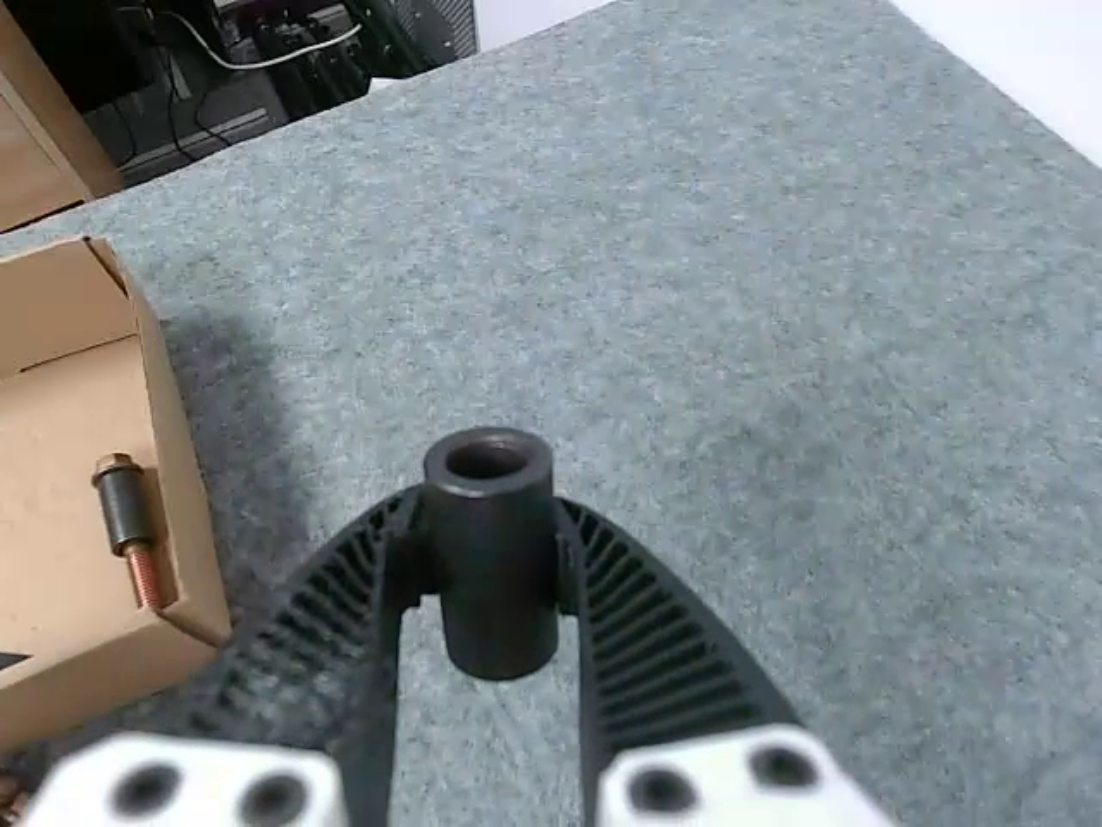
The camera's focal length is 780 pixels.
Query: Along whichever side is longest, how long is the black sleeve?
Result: 4.3 centimeters, roughly.
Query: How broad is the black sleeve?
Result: That'd be about 2.0 centimeters.
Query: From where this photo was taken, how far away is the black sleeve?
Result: It's about 12.5 centimeters away.
